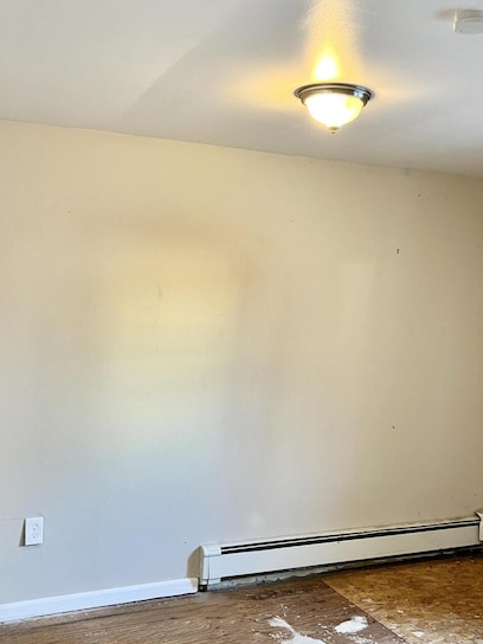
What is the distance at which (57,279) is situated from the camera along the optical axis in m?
3.26

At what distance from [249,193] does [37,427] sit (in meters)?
1.53

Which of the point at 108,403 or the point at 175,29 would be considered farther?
the point at 108,403

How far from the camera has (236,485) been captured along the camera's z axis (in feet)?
11.7

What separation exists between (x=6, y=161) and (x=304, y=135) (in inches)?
53.2

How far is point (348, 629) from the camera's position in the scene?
3040mm

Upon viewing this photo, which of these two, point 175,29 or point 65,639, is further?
point 65,639

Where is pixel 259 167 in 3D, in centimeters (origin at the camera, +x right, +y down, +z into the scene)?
(10, -80, 359)

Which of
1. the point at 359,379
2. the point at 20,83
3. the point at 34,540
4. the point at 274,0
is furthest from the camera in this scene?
the point at 359,379

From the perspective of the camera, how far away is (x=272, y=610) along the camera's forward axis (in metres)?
3.25

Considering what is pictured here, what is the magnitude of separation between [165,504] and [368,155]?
2050 millimetres

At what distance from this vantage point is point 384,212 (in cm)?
386

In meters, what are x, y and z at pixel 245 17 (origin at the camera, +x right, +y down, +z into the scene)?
(0.01, -0.84, 1.91)

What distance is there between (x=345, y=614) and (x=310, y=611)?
159mm

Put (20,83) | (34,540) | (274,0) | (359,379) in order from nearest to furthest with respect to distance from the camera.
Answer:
(274,0)
(20,83)
(34,540)
(359,379)

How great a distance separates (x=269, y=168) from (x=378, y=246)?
77 cm

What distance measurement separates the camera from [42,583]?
128 inches

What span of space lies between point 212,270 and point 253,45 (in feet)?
5.01

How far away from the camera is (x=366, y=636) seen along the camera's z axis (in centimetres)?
297

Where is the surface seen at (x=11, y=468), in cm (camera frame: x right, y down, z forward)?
(-103, 65, 320)

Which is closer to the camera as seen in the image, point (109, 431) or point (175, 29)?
point (175, 29)

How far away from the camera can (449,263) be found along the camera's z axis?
4.02 m

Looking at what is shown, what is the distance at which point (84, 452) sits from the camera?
3.32 meters
